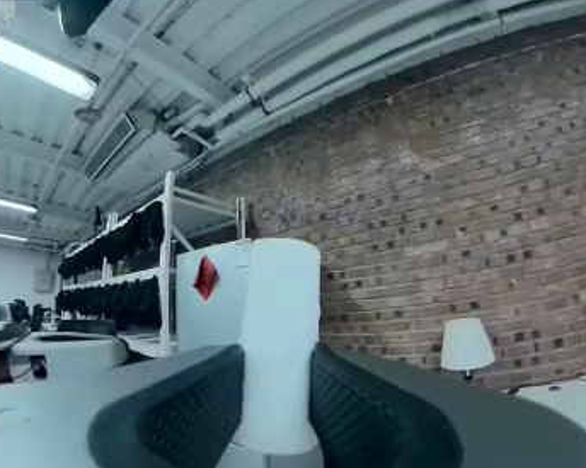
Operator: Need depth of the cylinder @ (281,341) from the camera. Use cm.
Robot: 10.3
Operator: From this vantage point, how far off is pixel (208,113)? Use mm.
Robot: 1661
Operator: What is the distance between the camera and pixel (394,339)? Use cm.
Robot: 117.5
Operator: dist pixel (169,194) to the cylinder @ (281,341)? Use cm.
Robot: 139.1
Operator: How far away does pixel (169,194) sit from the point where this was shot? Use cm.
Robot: 129.7
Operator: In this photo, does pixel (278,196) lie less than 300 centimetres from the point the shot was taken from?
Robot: yes
